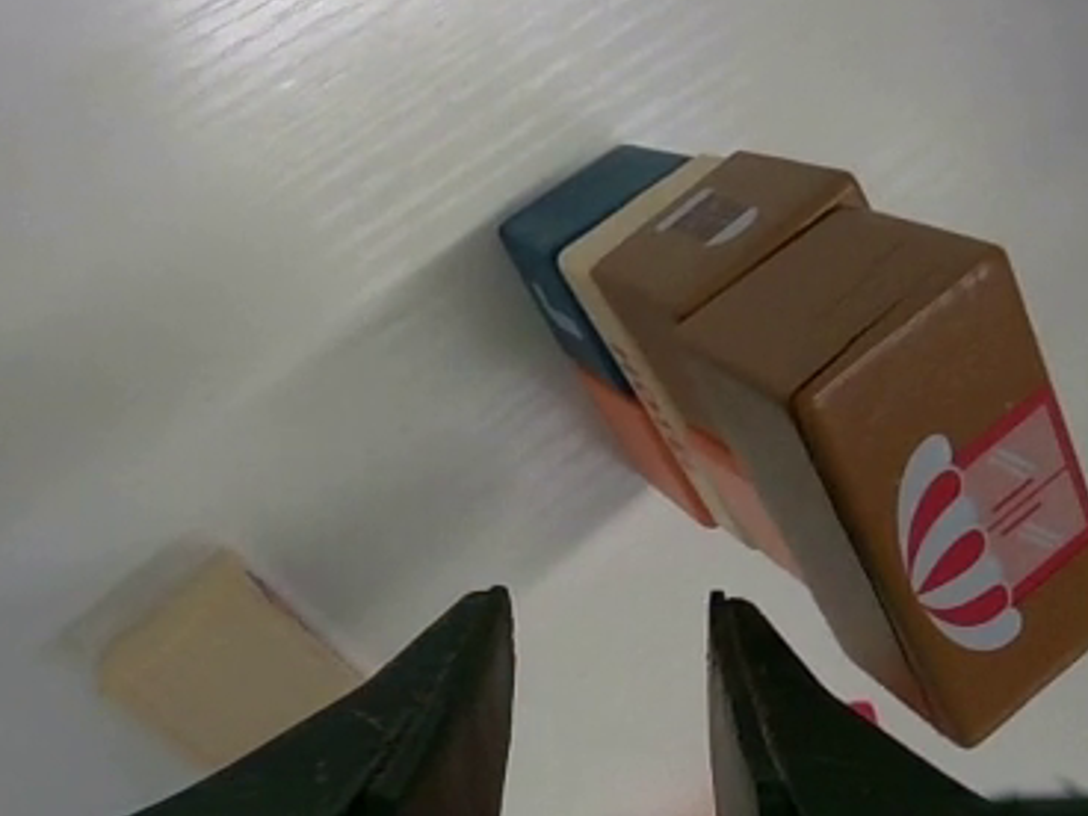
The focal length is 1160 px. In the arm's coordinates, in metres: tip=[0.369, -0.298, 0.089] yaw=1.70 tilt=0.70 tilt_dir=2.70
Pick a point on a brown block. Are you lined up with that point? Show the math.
Brown block: pixel (873, 376)
Where the gripper would land if it went straight down: (447, 465)
Gap right in the image: about 0.019 m
Gap up in the image: about 0.035 m
Image right, in the arm's axes = (cos(yaw), sin(yaw)) = (cos(1.70), sin(1.70)) = (-0.129, 0.992)
Image up, in the arm's axes = (-sin(yaw), cos(yaw)) = (-0.992, -0.129)
Move = gap right * image right + gap up * image up = 0.019 * (-0.129, 0.992) + 0.035 * (-0.992, -0.129) = (-0.037, 0.014) m
Target = tip + move = (0.369, -0.298) + (-0.037, 0.014) = (0.332, -0.284) m
Distance to move = sqrt((-0.037)^2 + 0.014^2) = 0.040 m
Lined up (within 0.02 m)? 0.040 >= 0.02, so no
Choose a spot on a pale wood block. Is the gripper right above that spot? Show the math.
Pale wood block: pixel (217, 666)
Where the gripper would land if it went straight down: (447, 465)
Gap right in the image: about -0.045 m
Gap up in the image: about -0.026 m
Image right, in the arm's axes = (cos(yaw), sin(yaw)) = (cos(1.70), sin(1.70)) = (-0.129, 0.992)
Image up, in the arm's axes = (-sin(yaw), cos(yaw)) = (-0.992, -0.129)
Move = gap right * image right + gap up * image up = -0.045 * (-0.129, 0.992) + (-0.026) * (-0.992, -0.129) = (0.032, -0.041) m
Target = tip + move = (0.369, -0.298) + (0.032, -0.041) = (0.401, -0.339) m
Distance to move = sqrt(0.032^2 + (-0.041)^2) = 0.052 m
Lined up (within 0.02 m)? 0.052 >= 0.02, so no
